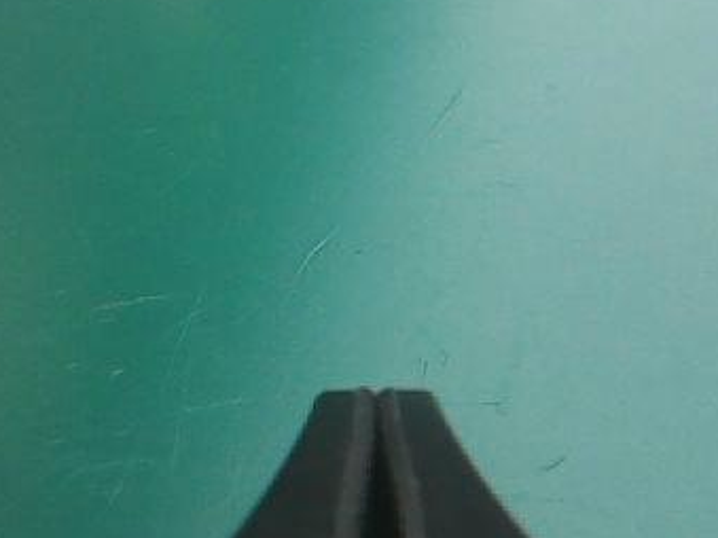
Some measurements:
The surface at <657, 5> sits 41.6cm from the camera.
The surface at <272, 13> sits 41.6cm from the camera.
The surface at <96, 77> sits 39.2cm from the camera.
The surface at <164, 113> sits 37.9cm from the camera.
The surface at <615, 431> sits 29.3cm from the camera.
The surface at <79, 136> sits 37.0cm from the camera.
